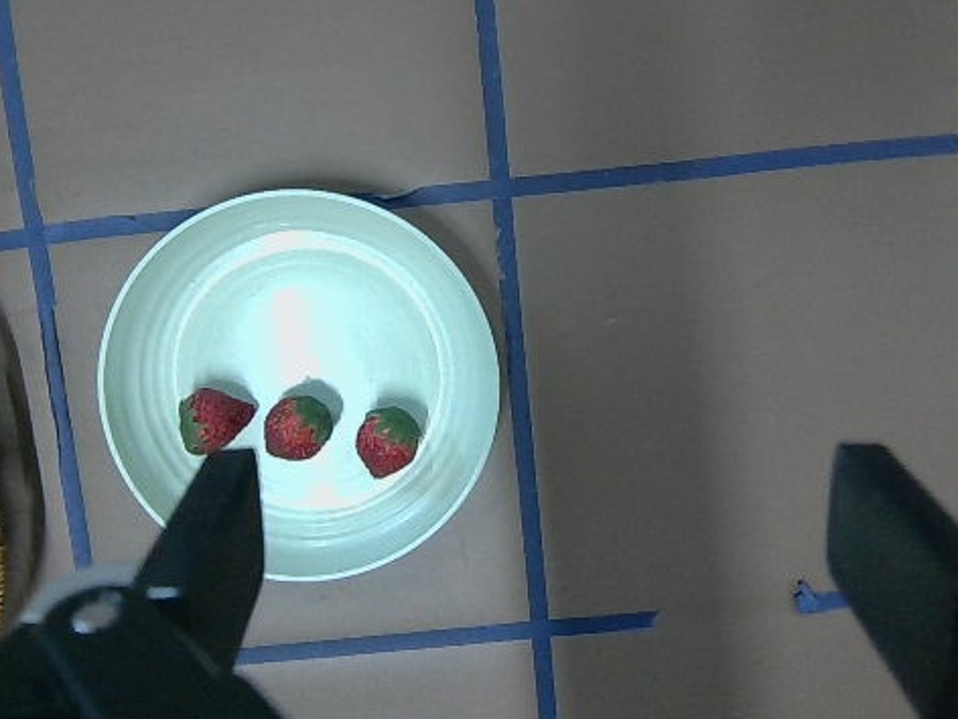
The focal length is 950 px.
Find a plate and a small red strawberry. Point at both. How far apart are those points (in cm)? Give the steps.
Plate: pixel (281, 293), depth ≈ 47.9 cm
Small red strawberry: pixel (388, 435), depth ≈ 46.2 cm
Gap in the image plane ≈ 8.8 cm
Depth gap = 47.9 - 46.2 = 1.7 cm
Distance = √(gap in the image plane² + depth gap²) = √(8.8² + 1.7²) = 9.0 cm
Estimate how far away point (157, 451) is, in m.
0.483
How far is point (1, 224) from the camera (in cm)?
48.1
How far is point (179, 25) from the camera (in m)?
0.469
